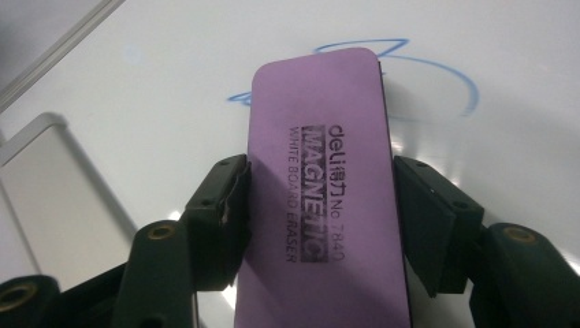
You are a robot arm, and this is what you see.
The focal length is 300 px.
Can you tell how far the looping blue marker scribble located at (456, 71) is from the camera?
130 millimetres

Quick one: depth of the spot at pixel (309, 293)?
77 millimetres

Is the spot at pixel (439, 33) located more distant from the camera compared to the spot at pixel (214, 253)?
yes

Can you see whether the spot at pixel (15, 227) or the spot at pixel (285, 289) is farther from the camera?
the spot at pixel (15, 227)

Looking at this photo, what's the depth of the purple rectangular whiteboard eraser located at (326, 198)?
85 millimetres

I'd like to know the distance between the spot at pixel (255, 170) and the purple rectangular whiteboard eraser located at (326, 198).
25 millimetres

